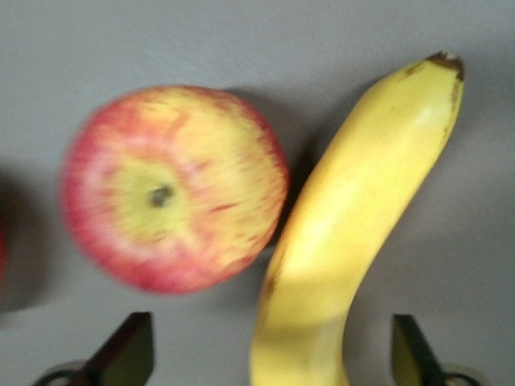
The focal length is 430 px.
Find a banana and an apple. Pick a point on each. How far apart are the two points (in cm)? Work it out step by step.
Banana: at (390, 138), depth ≈ 14.6 cm
Apple: at (175, 182), depth ≈ 13.0 cm
Gap in the image plane ≈ 7.0 cm
Depth gap = 14.6 - 13.0 = 1.6 cm
Total distance = sqrt(gap in the image plane^2 + depth gap^2) = sqrt(7.0^2 + 1.6^2) = 7.2 cm
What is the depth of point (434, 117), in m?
0.146
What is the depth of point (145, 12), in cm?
18.8
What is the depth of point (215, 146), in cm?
12.8
